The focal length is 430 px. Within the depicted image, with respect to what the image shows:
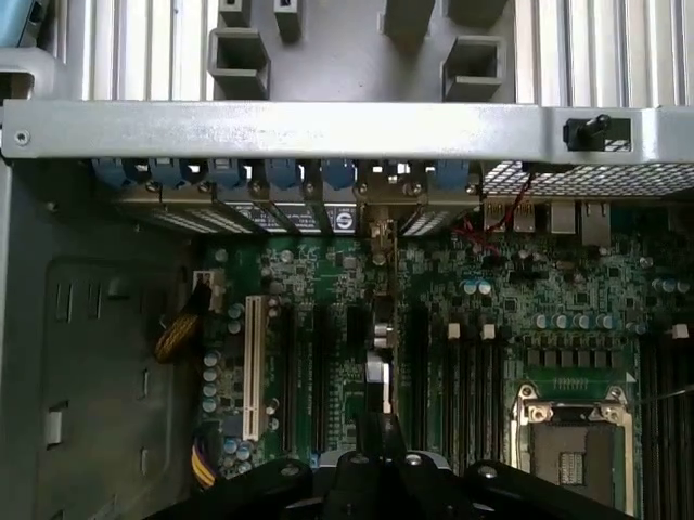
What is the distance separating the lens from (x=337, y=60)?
29.8 cm

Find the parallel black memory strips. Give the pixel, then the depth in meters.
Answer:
(465, 367), 0.266 meters

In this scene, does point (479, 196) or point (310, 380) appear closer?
point (479, 196)

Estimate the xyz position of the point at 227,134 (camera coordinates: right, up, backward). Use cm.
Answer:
(-3.4, 3.7, -12.2)

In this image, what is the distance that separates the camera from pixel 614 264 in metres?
0.27

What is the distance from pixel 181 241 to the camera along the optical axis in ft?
0.82

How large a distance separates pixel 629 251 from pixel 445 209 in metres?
0.17

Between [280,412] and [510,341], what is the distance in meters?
0.15

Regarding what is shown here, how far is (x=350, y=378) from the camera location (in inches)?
10.54

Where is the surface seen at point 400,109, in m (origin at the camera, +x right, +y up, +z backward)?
(0.016, 0.045, -0.122)

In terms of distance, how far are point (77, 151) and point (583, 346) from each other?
282 mm

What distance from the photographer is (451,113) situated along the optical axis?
12.2 cm

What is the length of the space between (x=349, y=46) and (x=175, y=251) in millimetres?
186

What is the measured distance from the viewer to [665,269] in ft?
0.89

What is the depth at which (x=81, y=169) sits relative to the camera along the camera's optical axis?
0.16m

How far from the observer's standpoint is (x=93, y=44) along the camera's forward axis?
306 millimetres

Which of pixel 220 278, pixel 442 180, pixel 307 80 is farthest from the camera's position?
pixel 307 80

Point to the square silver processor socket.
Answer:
(569, 433)

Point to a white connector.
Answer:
(255, 367)

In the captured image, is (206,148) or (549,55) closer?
(206,148)
